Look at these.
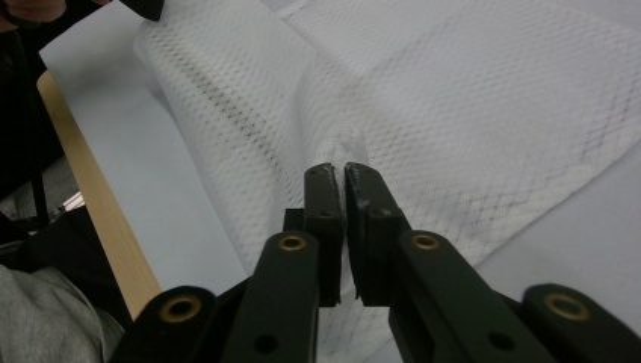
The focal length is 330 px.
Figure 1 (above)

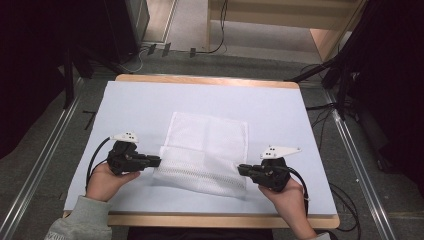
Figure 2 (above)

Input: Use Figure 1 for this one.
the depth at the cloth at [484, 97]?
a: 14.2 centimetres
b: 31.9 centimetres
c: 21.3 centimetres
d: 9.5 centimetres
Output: c
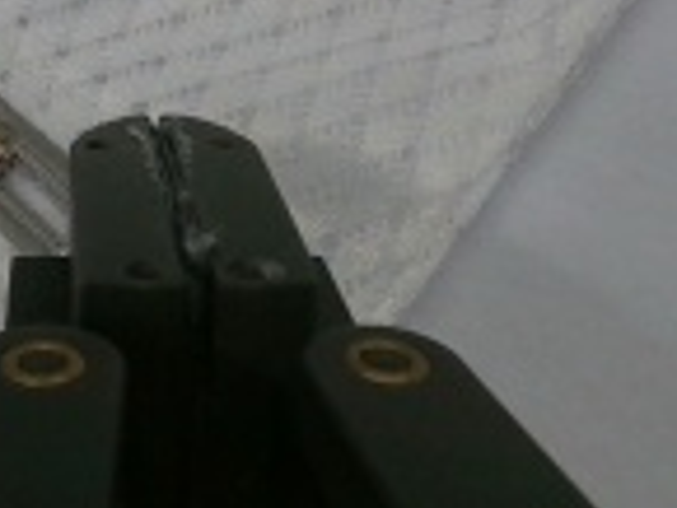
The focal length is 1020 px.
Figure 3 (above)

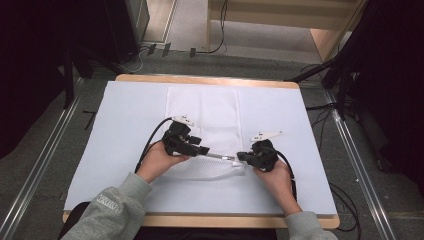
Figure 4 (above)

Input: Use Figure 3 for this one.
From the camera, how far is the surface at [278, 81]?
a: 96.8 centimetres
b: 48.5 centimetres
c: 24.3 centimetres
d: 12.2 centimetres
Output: d
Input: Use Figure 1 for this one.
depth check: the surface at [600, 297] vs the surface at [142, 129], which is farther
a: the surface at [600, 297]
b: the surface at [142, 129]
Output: b
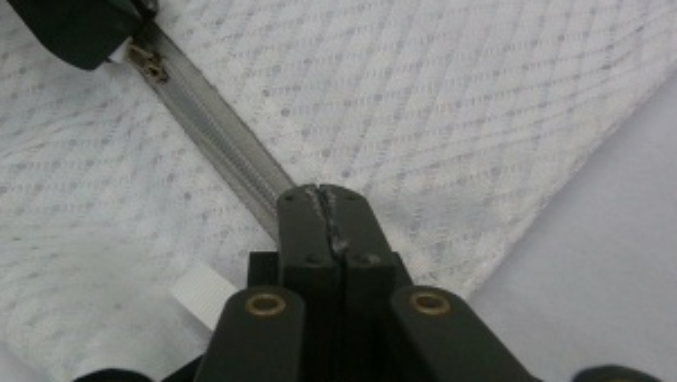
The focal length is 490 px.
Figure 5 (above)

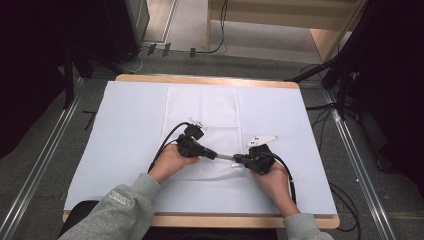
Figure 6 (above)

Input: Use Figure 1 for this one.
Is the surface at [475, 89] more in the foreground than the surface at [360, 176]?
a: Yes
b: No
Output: b
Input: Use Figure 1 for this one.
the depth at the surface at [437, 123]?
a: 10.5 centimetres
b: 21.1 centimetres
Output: b
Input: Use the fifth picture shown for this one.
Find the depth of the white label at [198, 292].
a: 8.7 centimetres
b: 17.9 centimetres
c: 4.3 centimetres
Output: a
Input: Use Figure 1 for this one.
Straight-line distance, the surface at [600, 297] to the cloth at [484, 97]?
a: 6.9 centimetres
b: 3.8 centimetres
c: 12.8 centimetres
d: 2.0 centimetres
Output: c
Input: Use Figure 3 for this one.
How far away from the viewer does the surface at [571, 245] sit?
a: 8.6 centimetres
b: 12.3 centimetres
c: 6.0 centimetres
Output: b
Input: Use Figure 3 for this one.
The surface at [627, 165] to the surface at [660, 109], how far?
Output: 0.8 centimetres
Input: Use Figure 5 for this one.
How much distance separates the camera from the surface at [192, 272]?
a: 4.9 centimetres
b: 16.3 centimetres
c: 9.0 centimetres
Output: c
